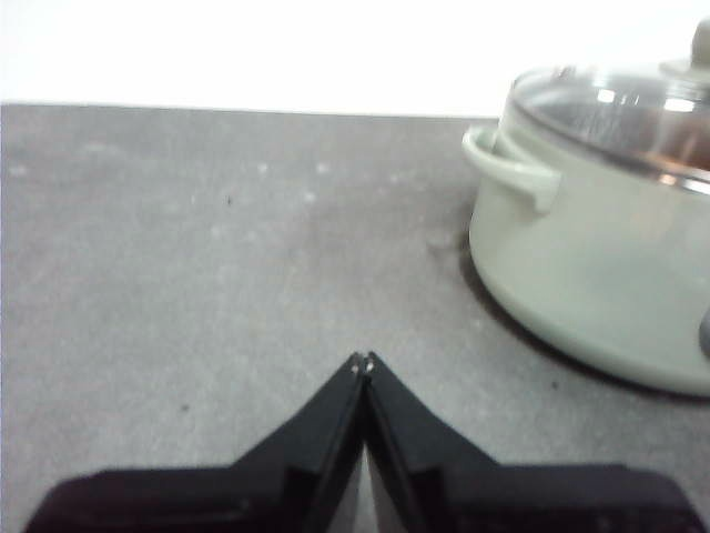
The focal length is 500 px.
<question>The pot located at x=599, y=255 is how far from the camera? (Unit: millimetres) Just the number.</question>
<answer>270</answer>
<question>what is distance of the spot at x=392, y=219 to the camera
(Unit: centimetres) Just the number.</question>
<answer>47.1</answer>
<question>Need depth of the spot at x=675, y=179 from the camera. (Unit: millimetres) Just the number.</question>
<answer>238</answer>
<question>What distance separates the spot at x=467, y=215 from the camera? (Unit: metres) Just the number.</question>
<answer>0.487</answer>
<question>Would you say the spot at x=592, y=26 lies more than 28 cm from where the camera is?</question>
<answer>yes</answer>
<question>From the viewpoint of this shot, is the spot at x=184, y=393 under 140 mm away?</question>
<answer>no</answer>
